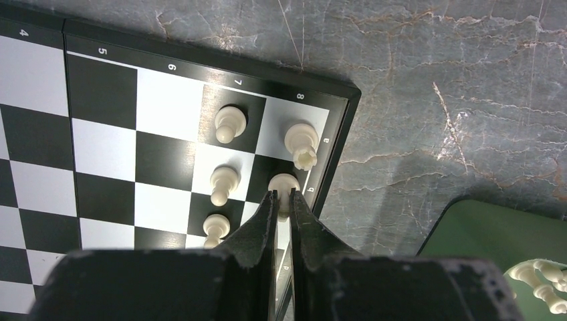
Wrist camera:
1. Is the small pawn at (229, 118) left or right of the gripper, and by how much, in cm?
2.7 cm to the left.
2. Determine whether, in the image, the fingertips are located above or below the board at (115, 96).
Below.
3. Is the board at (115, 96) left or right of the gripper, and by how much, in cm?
8.4 cm to the left.
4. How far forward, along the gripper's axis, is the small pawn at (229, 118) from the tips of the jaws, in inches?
1.0 in.
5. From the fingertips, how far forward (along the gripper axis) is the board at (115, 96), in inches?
1.4 in.
